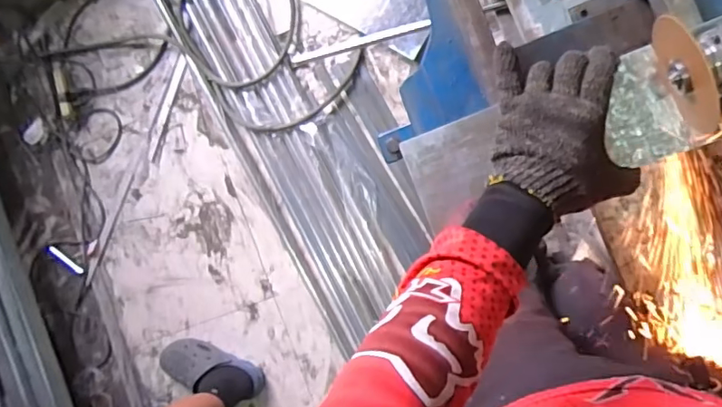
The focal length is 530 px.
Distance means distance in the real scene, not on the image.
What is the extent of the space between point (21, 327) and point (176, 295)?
0.395 meters

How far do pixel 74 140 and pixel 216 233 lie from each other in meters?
0.500

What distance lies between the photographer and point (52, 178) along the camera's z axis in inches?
62.83

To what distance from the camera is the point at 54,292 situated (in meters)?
1.663

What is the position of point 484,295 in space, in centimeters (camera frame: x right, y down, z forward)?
(9.0, 6.6, 38.6)

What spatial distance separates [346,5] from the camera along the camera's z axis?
1303 mm

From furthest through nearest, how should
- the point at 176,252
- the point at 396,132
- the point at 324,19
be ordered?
1. the point at 176,252
2. the point at 324,19
3. the point at 396,132

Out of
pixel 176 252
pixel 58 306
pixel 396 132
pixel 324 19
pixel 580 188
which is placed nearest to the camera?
pixel 580 188

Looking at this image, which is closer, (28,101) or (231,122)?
(231,122)

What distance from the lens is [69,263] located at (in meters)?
1.588

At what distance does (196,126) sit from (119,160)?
0.859 ft

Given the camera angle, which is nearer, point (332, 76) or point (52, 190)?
point (332, 76)

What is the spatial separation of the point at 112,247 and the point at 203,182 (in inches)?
13.51

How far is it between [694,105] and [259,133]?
43.75 inches

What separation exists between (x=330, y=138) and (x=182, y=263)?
54.5cm

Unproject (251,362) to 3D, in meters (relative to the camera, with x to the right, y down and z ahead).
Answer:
(-0.295, 0.426, 1.513)

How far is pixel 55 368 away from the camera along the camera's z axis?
1.460 metres

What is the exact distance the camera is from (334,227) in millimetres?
1378

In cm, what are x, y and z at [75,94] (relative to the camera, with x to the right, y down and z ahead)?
(-79.8, -31.1, 150.5)

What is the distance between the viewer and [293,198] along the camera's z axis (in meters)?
1.399

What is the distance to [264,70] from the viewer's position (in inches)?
53.63

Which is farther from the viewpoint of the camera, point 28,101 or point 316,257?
point 28,101

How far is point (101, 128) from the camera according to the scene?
1.528 meters
